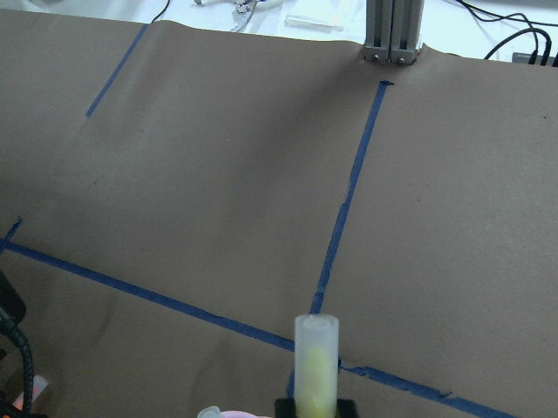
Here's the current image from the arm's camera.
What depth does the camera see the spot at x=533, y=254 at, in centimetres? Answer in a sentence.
The depth of the spot at x=533, y=254 is 39 centimetres.

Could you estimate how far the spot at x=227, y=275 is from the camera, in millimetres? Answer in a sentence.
From where the picture was taken, the spot at x=227, y=275 is about 436 millimetres away.

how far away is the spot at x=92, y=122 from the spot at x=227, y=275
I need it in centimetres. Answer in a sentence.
The spot at x=227, y=275 and the spot at x=92, y=122 are 32 centimetres apart.

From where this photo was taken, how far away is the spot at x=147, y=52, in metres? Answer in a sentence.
The distance between the lens and the spot at x=147, y=52 is 0.63 metres.

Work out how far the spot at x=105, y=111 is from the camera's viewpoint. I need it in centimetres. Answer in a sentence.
The spot at x=105, y=111 lies at roughly 58 centimetres from the camera.

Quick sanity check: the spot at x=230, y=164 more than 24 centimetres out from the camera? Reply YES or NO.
YES

